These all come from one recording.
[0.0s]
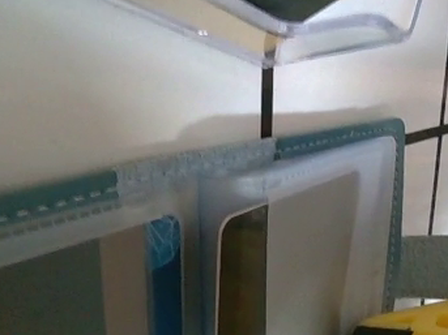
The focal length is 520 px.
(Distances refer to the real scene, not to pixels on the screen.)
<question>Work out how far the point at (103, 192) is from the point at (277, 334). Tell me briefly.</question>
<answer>Roughly 5.0 centimetres.</answer>
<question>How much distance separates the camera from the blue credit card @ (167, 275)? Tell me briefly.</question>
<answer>Roughly 9.3 centimetres.</answer>
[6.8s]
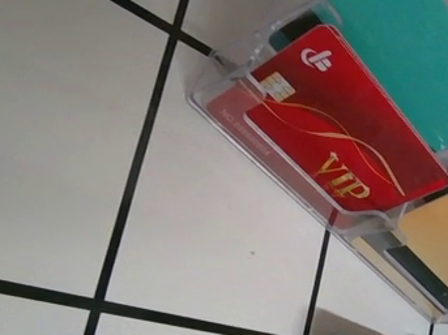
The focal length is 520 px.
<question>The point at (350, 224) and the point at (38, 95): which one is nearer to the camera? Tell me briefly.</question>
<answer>I'd say the point at (38, 95).</answer>
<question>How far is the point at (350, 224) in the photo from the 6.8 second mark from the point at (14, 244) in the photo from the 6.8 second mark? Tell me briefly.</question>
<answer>About 14.1 centimetres apart.</answer>
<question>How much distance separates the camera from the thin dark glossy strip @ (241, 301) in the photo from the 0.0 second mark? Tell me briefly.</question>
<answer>Roughly 9.9 centimetres.</answer>
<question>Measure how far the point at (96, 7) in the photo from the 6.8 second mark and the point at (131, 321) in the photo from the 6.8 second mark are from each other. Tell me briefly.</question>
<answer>They're about 10.5 centimetres apart.</answer>
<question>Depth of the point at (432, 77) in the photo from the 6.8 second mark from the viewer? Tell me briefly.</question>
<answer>Approximately 18.6 centimetres.</answer>
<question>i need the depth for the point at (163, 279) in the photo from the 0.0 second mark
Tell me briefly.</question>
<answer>About 9.3 centimetres.</answer>
